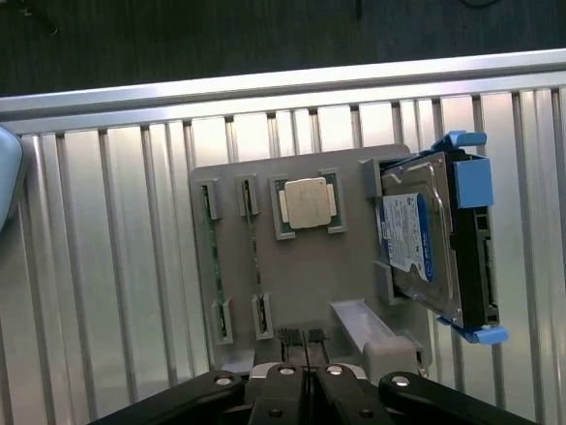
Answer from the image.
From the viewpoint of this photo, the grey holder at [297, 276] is 35.6 centimeters away.
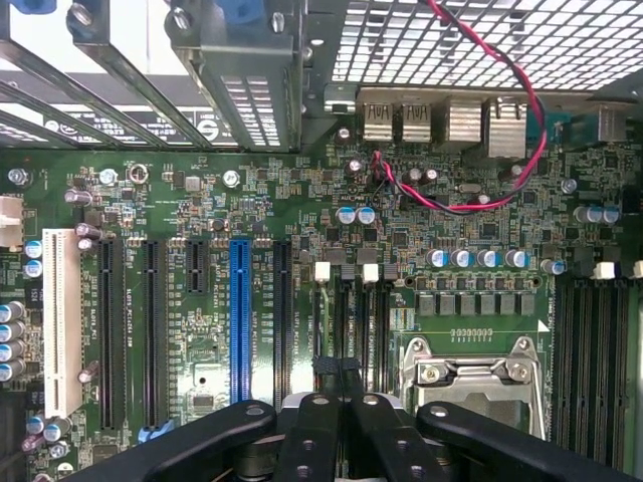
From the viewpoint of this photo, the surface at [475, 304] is 19.9 centimeters away.
